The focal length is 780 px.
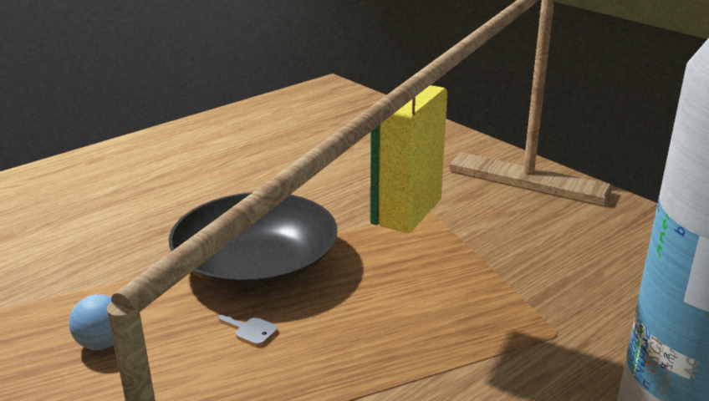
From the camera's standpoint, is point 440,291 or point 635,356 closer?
point 635,356

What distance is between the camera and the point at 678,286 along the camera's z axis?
1.409 feet

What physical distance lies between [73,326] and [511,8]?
15.87 inches

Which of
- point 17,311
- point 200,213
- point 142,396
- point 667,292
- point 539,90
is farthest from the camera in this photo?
point 539,90

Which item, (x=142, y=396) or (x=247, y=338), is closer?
(x=142, y=396)

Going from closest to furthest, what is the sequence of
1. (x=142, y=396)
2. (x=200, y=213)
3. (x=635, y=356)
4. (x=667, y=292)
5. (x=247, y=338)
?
(x=142, y=396)
(x=667, y=292)
(x=635, y=356)
(x=247, y=338)
(x=200, y=213)

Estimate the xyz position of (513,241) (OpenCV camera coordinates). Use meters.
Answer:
(0.142, 0.037, 0.696)

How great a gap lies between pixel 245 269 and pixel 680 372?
1.143 ft

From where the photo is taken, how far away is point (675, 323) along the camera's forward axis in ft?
1.438

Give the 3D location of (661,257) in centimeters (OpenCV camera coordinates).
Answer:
(17.3, 3.2, 43.8)

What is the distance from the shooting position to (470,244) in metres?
0.693

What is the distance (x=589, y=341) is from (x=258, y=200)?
0.334 metres

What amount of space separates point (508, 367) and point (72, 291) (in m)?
0.351

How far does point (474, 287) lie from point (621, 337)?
4.69 inches

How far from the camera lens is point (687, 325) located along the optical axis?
0.433 m

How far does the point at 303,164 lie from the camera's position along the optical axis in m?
0.371

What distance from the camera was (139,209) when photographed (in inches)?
29.66

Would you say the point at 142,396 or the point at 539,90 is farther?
the point at 539,90

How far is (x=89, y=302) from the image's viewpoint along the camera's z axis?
554mm

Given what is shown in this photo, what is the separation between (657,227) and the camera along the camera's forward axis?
0.442 m

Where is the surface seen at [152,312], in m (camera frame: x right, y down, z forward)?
(-0.158, 0.087, 0.609)

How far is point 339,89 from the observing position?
3.381 feet

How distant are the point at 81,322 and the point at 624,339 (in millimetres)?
392
